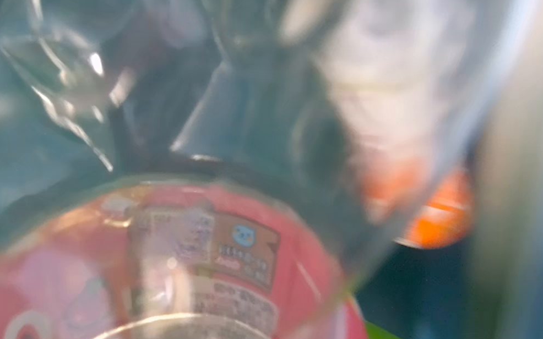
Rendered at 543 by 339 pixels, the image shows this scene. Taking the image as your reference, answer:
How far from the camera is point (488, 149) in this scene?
264mm

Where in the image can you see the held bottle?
(152, 322)

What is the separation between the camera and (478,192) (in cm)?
28.2

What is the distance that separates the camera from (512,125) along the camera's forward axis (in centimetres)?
25.1

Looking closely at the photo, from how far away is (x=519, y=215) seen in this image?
0.916 feet
